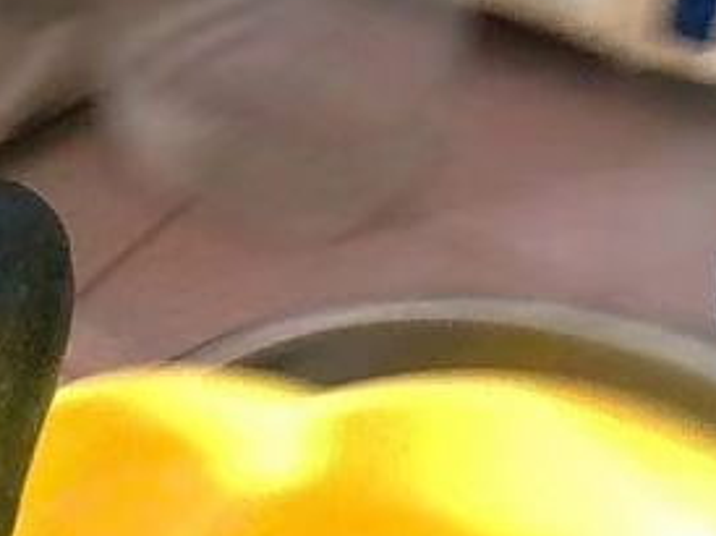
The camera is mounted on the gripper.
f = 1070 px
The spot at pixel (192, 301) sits 24.7 cm from the camera.
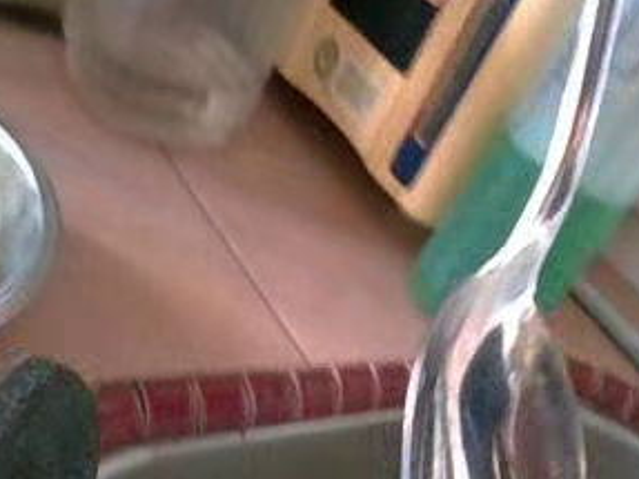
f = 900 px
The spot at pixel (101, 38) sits 39.0 cm from the camera.
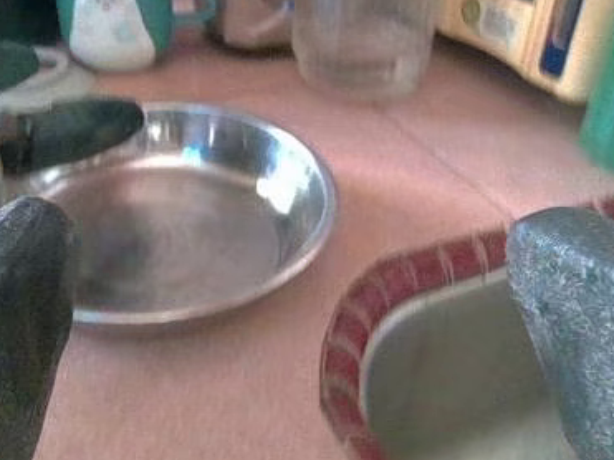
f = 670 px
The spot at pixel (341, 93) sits 43.2 cm from the camera.
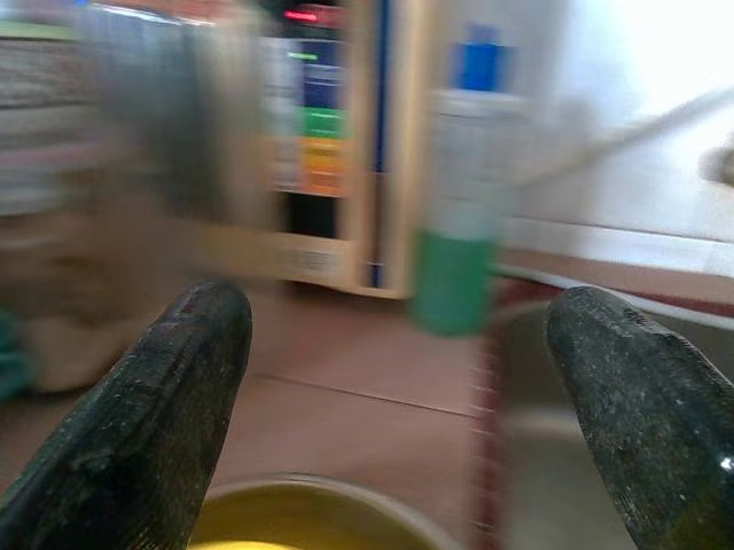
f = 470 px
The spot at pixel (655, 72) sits 40.4 cm from the camera.
